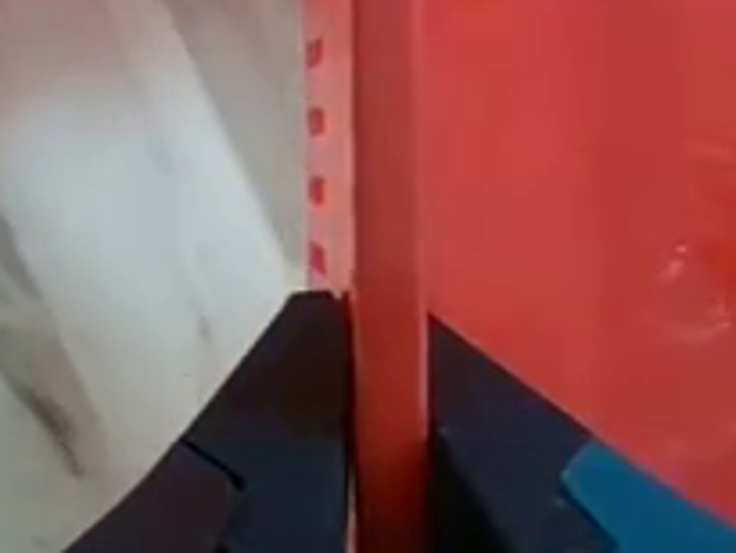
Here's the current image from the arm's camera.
depth of pixel [630, 242]
Relative to the camera, pixel [630, 242] sits at a depth of 0.190 m.
From the camera's viewpoint, is pixel [626, 238] closer in than pixel [289, 166]? Write 1 for yes and 0 for no.
1
Find the distance between pixel [41, 425] and the camera.
Along the camera's viewing axis, pixel [41, 425] is 0.211 m out.
Please tell me the depth of pixel [289, 134] as seen from the camera.
From the lens, pixel [289, 134] is about 0.226 m away.
Quick one: depth of pixel [263, 253]?
Looking through the camera, pixel [263, 253] is about 0.223 m away.
What is the depth value of pixel [26, 526]?
From the lens, pixel [26, 526] is about 0.209 m away.
